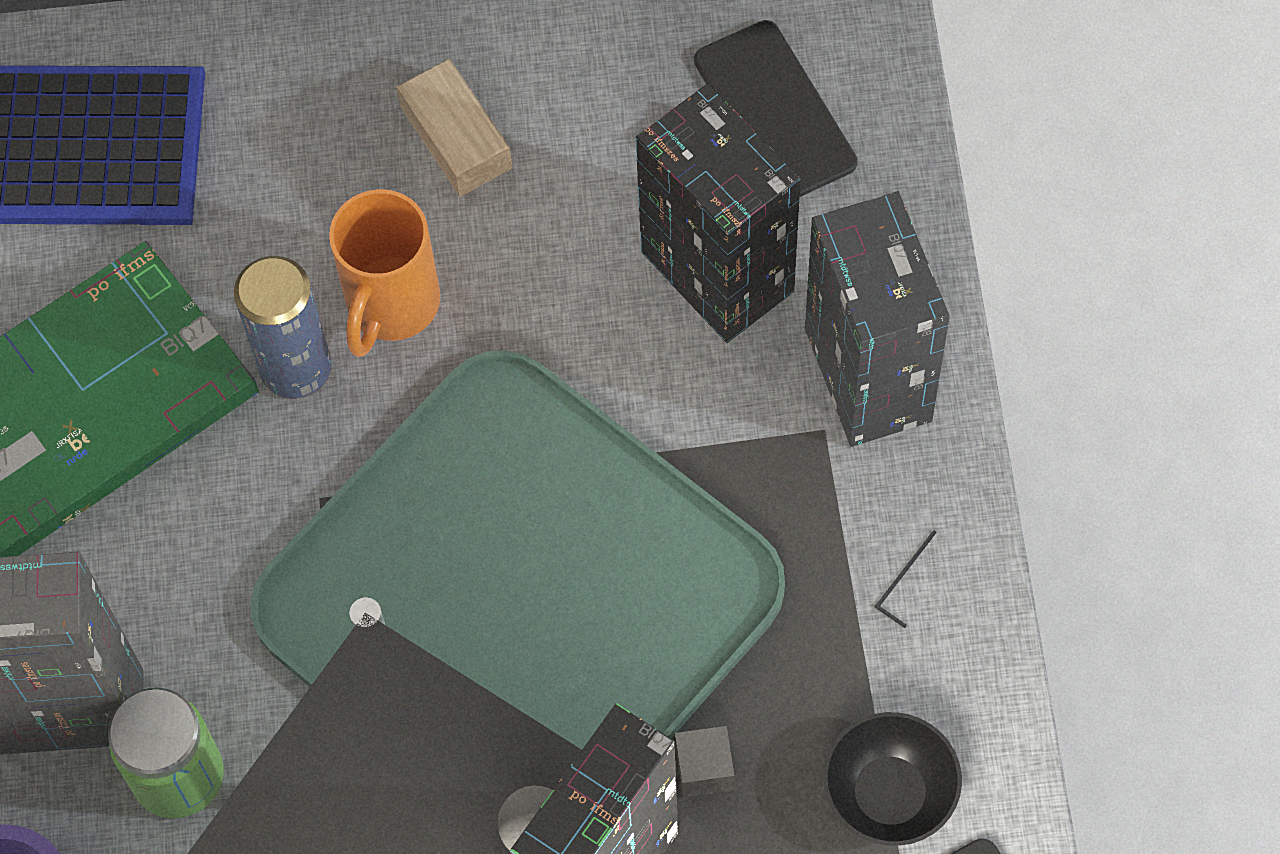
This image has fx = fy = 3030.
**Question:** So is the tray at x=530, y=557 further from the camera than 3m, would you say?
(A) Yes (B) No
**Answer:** B

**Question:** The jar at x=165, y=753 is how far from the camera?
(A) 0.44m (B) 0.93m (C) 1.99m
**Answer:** C

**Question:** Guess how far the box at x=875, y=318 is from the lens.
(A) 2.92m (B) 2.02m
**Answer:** B

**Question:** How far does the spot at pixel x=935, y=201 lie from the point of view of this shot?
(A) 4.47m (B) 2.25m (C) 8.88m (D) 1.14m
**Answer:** B

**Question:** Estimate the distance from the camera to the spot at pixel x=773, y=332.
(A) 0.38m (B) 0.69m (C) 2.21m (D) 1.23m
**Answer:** C

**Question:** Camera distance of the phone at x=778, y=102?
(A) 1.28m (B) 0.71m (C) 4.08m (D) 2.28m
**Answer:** D

